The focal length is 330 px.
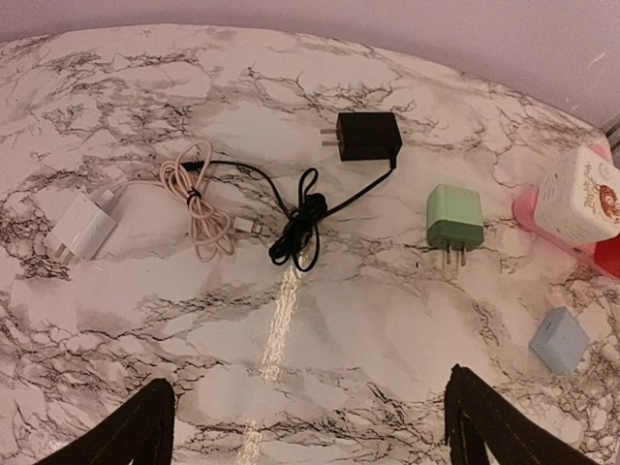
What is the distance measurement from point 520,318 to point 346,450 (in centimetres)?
17.5

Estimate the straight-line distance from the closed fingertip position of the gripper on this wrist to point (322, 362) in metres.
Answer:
0.14

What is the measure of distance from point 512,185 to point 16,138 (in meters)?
0.55

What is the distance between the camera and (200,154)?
0.28m

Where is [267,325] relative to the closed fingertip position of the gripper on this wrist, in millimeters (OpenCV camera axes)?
(-25, 16, 136)

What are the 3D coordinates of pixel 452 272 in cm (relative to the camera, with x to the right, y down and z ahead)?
(11.9, 3.3, 24.6)

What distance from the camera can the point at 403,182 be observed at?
271mm

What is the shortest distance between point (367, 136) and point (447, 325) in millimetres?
160

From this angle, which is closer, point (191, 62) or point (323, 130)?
point (323, 130)

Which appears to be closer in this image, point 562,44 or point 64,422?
point 64,422

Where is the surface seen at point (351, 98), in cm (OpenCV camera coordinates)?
(4.7, -12.6, 30.2)

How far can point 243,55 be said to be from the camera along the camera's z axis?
322 mm

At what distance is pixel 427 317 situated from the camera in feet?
0.77

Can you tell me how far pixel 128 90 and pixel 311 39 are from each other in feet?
0.69

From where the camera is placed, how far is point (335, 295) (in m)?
0.24

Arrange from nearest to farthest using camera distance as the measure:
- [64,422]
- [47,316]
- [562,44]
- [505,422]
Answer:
[505,422]
[64,422]
[47,316]
[562,44]

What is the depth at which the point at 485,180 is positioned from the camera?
0.28 meters

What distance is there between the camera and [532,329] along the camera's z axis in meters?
0.23

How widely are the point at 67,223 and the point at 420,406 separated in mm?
307

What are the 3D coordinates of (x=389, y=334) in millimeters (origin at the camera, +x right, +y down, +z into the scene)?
(64, 75, 229)

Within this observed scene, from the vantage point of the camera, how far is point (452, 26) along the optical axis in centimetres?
29.2

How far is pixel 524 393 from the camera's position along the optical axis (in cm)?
21.1

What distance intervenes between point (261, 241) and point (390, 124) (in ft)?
0.47

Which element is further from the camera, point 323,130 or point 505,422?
point 323,130

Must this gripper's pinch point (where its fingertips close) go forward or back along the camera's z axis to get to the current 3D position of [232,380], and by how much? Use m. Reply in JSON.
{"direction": "forward", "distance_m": 0.122}

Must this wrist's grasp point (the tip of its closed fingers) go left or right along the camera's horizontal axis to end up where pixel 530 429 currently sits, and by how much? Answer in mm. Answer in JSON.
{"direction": "right", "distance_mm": 52}

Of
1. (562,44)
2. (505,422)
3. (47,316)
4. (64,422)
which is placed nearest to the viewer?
(505,422)
